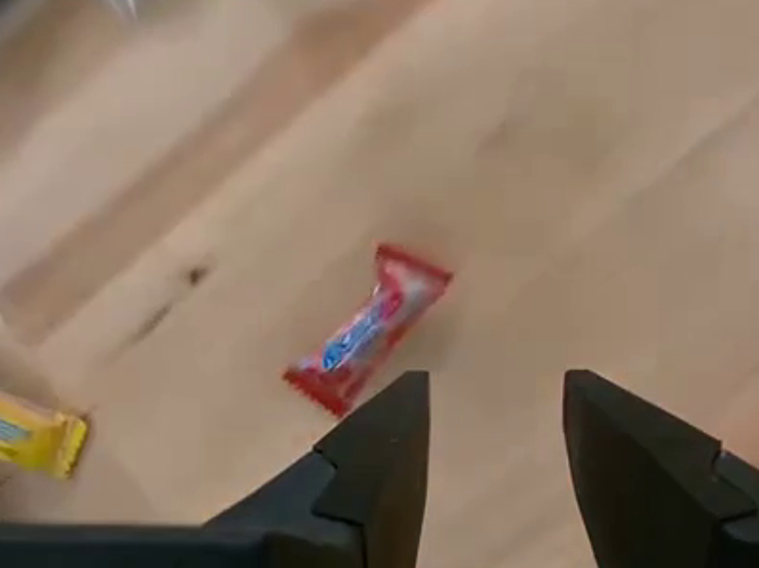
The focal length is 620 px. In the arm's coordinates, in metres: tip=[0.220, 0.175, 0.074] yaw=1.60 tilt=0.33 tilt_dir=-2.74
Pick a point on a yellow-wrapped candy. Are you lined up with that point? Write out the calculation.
Yellow-wrapped candy: at (21, 433)
Going straight down, the gripper lands at: (515, 340)
Error right in the picture ≈ -0.171 m
Error up in the picture ≈ -0.034 m
Picture right, in the arm's axes = (cos(yaw), sin(yaw)) = (cos(1.60), sin(1.60)) = (-0.029, 1.000)
Picture up, in the arm's axes = (-sin(yaw), cos(yaw)) = (-1.000, -0.029)
Move = error right * picture right + error up * picture up = -0.171 * (-0.029, 1.000) + (-0.034) * (-1.000, -0.029) = (0.039, -0.170) m
Target = tip + move = (0.220, 0.175) + (0.039, -0.170) = (0.259, 0.005) m
Length of the move = sqrt(0.039^2 + (-0.170)^2) = 0.174 m
Lined up (within 0.02 m)? 0.174 >= 0.02, so no
